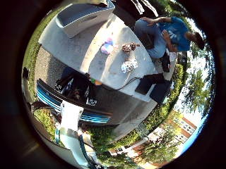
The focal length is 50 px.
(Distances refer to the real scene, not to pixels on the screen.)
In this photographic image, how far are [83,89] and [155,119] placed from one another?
200.45 inches

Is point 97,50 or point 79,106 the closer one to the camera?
point 79,106

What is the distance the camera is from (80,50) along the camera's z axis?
30.6cm

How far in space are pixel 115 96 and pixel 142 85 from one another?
2.547 ft

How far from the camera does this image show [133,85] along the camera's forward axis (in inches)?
25.43

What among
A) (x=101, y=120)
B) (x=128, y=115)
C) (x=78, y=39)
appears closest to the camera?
(x=78, y=39)

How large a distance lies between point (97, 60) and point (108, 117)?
0.477 metres

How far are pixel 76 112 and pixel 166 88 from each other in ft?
3.873

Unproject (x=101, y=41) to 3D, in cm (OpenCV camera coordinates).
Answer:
(-12.7, -27.7, 34.6)

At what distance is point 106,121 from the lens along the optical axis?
385mm

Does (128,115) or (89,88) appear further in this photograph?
(128,115)

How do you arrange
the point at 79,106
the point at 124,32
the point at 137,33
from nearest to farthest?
the point at 79,106
the point at 124,32
the point at 137,33

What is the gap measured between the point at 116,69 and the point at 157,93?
0.890 m

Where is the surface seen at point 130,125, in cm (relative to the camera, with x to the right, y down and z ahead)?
(83.1, 302.3, 257.9)

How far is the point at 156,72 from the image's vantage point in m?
0.836

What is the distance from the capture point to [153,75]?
0.565 m

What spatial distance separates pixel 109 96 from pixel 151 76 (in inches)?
37.69

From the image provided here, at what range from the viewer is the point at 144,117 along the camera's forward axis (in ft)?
9.982

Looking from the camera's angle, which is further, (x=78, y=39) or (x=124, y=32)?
(x=124, y=32)

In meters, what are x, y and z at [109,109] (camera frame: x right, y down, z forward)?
(-0.240, 0.858, 1.318)

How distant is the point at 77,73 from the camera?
482 millimetres

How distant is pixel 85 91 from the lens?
1.893 ft

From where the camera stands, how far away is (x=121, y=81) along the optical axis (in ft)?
1.810
